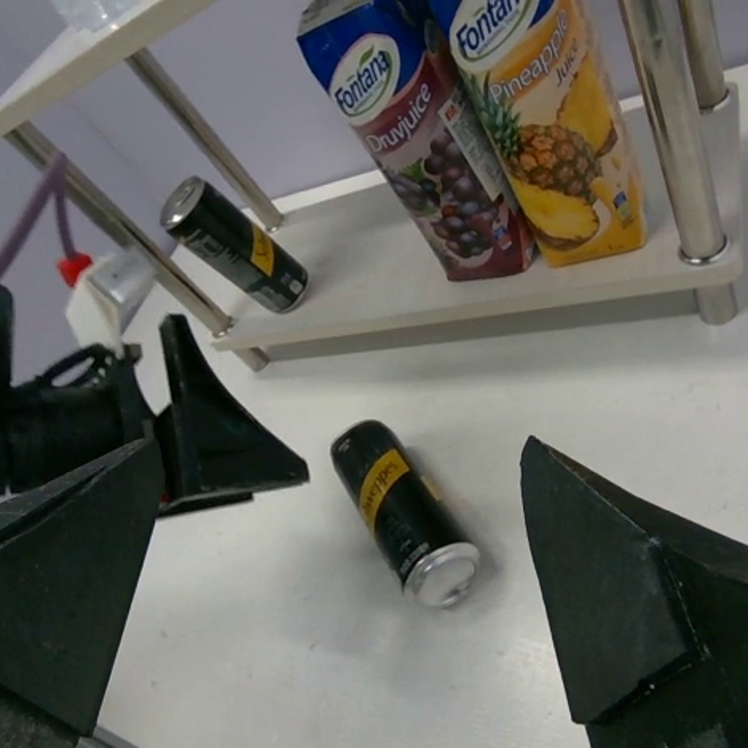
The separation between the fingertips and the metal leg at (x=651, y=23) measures 280 mm.
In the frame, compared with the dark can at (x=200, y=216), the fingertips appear lower.
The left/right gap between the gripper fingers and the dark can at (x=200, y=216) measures 132 mm to the left.
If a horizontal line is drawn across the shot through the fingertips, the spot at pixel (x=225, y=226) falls above it.
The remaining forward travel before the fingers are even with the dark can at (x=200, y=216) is 362 mm.
